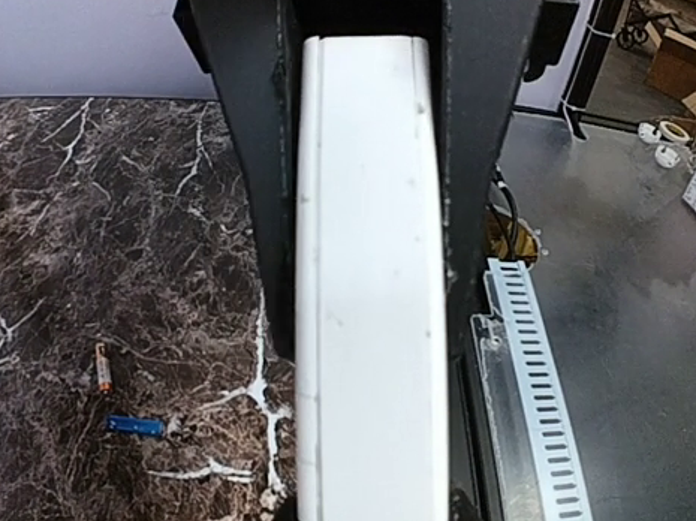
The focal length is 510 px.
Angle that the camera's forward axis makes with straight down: 45 degrees
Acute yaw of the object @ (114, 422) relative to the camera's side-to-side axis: 2 degrees
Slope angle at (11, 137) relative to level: 0 degrees
